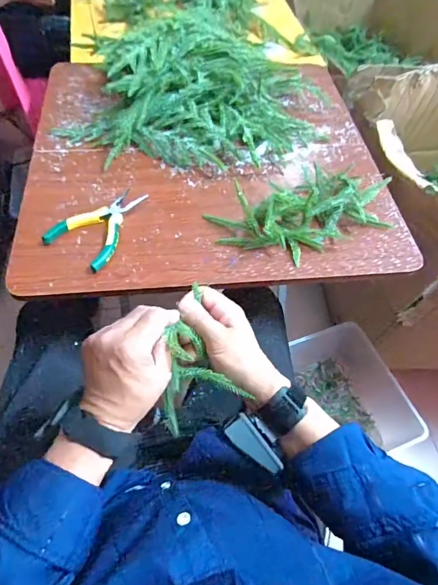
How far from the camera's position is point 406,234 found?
1.922ft

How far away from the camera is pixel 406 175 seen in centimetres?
73.8

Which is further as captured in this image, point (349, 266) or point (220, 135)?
point (220, 135)

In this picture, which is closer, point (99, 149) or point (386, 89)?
point (99, 149)

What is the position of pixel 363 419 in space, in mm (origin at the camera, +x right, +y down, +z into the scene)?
(350, 307, 936)

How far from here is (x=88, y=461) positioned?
0.345 m

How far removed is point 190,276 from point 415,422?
2.048 ft

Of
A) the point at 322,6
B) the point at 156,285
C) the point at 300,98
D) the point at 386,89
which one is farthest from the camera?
the point at 322,6

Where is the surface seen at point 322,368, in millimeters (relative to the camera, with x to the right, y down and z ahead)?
(262, 194, 985)

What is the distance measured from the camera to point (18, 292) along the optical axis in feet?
1.597

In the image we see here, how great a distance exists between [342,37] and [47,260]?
4.483ft

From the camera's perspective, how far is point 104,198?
0.587m

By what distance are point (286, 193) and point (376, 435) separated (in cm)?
67.0

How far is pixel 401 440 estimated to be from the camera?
2.857 feet

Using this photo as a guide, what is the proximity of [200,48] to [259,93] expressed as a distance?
0.515 ft

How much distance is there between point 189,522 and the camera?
0.317 metres

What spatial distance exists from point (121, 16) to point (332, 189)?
774 mm

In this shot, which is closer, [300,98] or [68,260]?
[68,260]

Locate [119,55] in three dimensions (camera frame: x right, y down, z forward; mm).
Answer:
(-163, -389, 637)

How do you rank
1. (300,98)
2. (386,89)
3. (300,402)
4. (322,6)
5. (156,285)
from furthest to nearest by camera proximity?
(322,6) > (386,89) > (300,98) > (156,285) > (300,402)

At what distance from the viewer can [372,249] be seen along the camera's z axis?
0.573m

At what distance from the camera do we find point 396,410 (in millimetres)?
863

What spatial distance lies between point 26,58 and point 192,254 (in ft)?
2.936
